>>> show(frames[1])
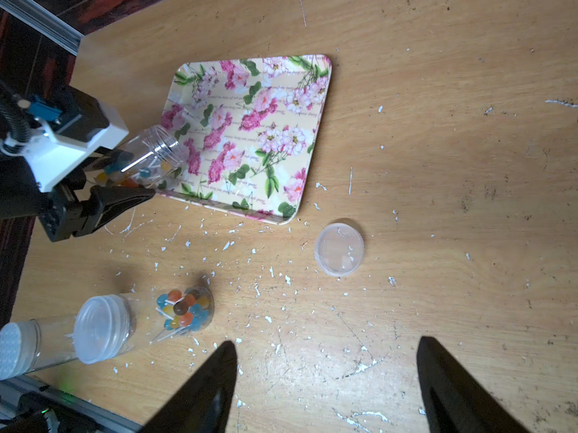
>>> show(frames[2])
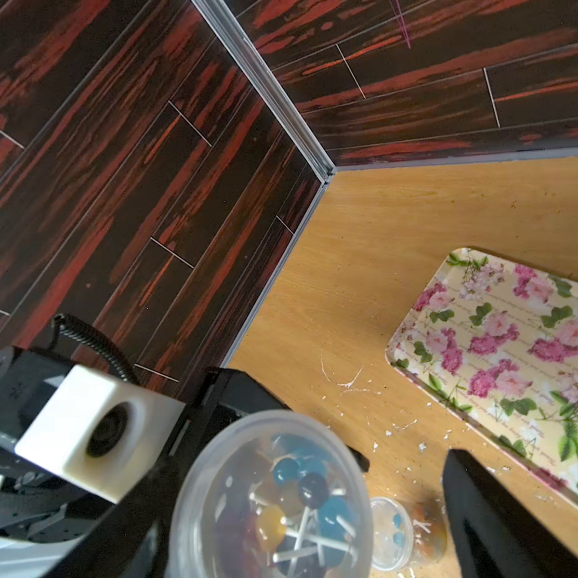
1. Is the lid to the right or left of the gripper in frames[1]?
Left.
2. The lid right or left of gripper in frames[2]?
Right.
